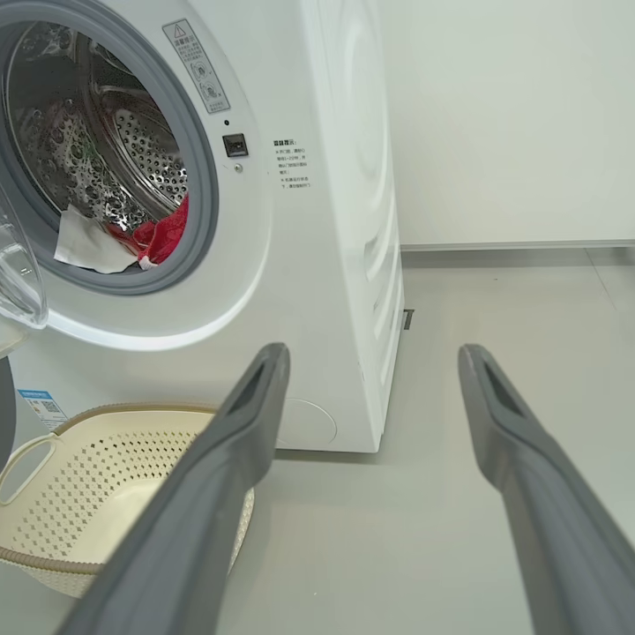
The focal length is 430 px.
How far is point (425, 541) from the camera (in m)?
0.50
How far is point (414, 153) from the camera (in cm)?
89.6
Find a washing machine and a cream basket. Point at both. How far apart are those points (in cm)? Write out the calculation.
Washing machine: pixel (240, 71), depth ≈ 36.6 cm
Cream basket: pixel (48, 527), depth ≈ 53.3 cm
Difference in the image plane ≈ 54.7 cm
Depth difference = 53.3 − 36.6 = 16.7 cm
Total distance = √(difference in the image plane² + depth difference²) = √(54.7² + 16.7²) = 57.2 cm
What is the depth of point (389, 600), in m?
0.45
